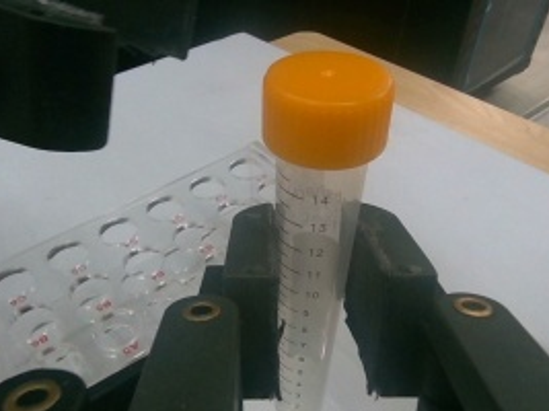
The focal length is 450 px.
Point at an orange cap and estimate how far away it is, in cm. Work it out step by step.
Pixel: (330, 87)
Endpoints: (264, 110), (389, 110)
Apparent span = 389 − 264 = 125 px
Physical span ≈ 1.7 cm
Depth = focal length × physical span / apparent span = 450 × 1.7 / 125 = 6.1 cm
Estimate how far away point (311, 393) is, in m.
0.120
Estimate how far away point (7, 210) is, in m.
0.318
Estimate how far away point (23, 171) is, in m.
0.351
